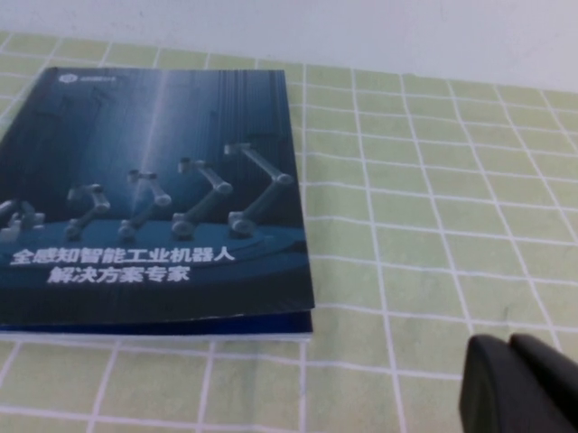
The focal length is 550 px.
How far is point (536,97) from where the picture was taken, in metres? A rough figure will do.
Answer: I'd say 0.55 m.
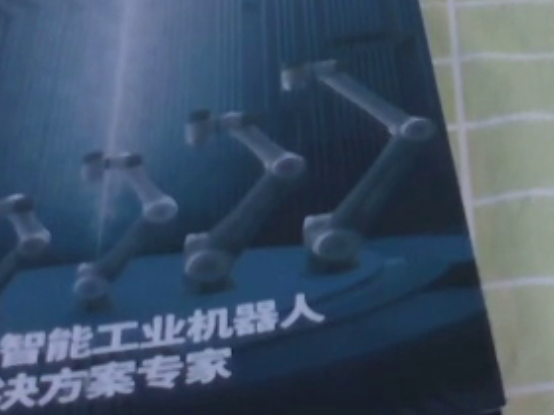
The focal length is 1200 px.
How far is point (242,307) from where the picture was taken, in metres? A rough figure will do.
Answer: I'd say 0.34 m.
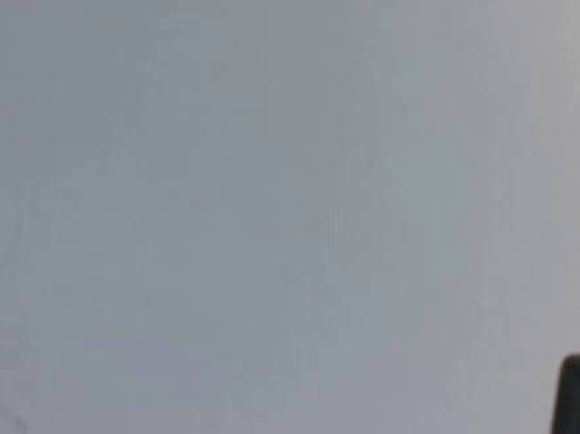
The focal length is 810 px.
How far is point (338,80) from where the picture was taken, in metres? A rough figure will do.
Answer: I'd say 0.38 m.
